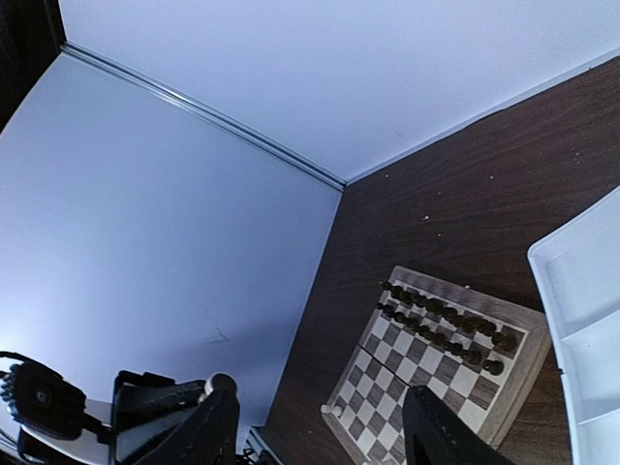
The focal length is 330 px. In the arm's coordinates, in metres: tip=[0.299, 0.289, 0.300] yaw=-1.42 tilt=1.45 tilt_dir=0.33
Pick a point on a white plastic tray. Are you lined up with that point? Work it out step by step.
White plastic tray: at (575, 261)
Going straight down, the gripper lands at: (587, 429)
Gap right in the picture ≈ 0.074 m (measured parallel to the ground, though from here the point appears left of the landing spot)
Gap up in the picture ≈ 0.156 m
Picture right, in the arm's axes = (cos(yaw), sin(yaw)) = (cos(-1.42), sin(-1.42)) = (0.150, -0.989)
Picture up, in the arm's axes = (-sin(yaw), cos(yaw)) = (0.989, 0.150)
Move = gap right × picture right + gap up × picture up = 0.074 × (0.150, -0.989) + 0.156 × (0.989, 0.150) = (0.165, -0.050) m
Target = tip + move = (0.299, 0.289) + (0.165, -0.050) = (0.464, 0.239) m
Distance to move = √(0.165² + (-0.050)²) = 0.172 m
Lined up (within 0.02 m)? 0.172 ≥ 0.02, so no
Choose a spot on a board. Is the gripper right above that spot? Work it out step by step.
Board: at (392, 358)
Going straight down, the gripper lands at: (587, 429)
Gap right in the picture ≈ -0.196 m
Gap up in the picture ≈ 0.198 m
Picture right, in the arm's axes = (cos(yaw), sin(yaw)) = (cos(-1.42), sin(-1.42)) = (0.150, -0.989)
Picture up, in the arm's axes = (-sin(yaw), cos(yaw)) = (0.989, 0.150)
Move = gap right × picture right + gap up × picture up = -0.196 × (0.150, -0.989) + 0.198 × (0.989, 0.150) = (0.166, 0.224) m
Target = tip + move = (0.299, 0.289) + (0.166, 0.224) = (0.465, 0.513) m
Distance to move = √(0.166² + 0.224²) = 0.279 m
Lined up (within 0.02 m)? 0.279 ≥ 0.02, so no
